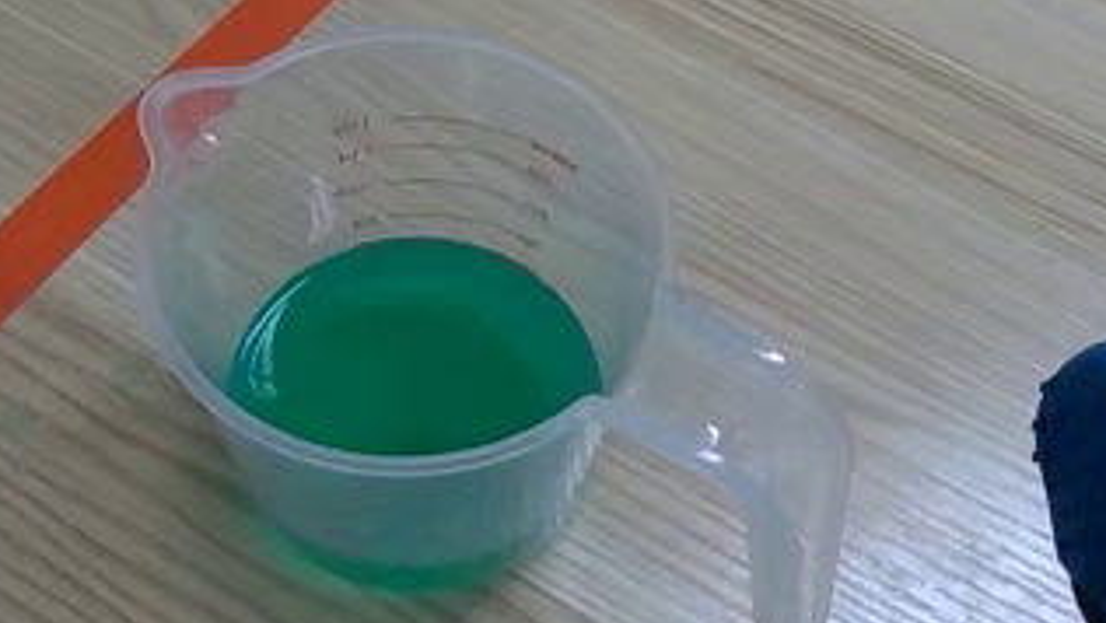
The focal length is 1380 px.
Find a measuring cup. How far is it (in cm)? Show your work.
Position in the image: (330, 148)
Opposite edges: (430, 567), (557, 72)
Span in pixels = sqrt((557 - 430)^2 + (567 - 72)^2) = 511 px
Actual span: about 9.7 cm
Depth = focal length * actual span / span in pixels = 1380 * 9.7 / 511 = 26.2 cm
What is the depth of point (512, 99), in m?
0.263
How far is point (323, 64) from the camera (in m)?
0.251
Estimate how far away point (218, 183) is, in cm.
25.3
